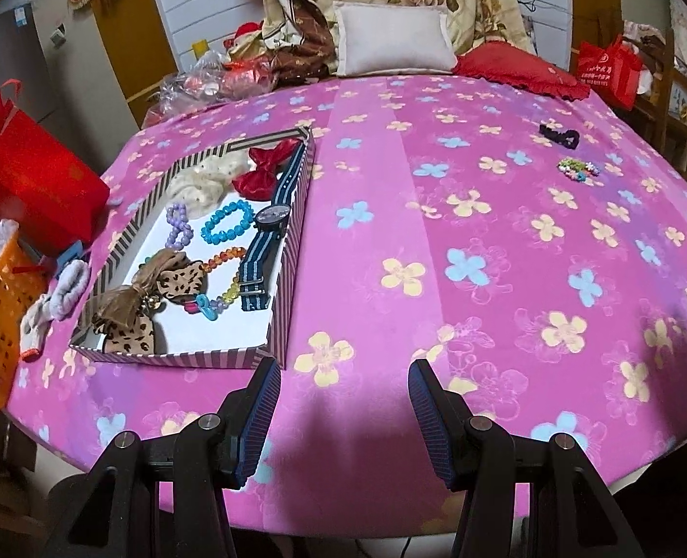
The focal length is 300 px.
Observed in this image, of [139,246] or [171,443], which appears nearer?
[171,443]

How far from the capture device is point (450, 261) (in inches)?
9.25

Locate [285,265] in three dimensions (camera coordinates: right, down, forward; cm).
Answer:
(-4.2, -1.0, 21.3)

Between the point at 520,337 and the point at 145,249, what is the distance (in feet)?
1.32

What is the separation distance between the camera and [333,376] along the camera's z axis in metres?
0.19

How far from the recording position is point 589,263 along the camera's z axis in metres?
0.21

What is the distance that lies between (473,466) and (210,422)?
0.07m

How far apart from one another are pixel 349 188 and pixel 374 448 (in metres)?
0.26

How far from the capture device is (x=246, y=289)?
226mm

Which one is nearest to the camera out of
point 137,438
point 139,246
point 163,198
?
point 137,438

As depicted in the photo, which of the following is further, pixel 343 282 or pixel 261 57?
pixel 261 57

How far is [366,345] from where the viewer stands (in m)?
0.20

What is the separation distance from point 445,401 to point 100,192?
0.56 meters

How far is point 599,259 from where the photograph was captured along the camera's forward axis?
0.21 meters

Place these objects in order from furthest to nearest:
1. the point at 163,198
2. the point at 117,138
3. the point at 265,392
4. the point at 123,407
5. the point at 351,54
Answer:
1. the point at 117,138
2. the point at 351,54
3. the point at 163,198
4. the point at 123,407
5. the point at 265,392

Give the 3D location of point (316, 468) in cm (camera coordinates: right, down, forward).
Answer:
(-1.6, 11.1, 15.1)

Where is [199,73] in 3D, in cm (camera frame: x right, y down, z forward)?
(-49.9, -73.2, 77.7)

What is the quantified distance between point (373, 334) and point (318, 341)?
3.9 cm

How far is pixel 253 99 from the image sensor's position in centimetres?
68.8

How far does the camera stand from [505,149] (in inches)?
13.67

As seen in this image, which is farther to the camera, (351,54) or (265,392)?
(351,54)

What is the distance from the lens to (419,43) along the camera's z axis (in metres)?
0.74

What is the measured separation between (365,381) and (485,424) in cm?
11.8
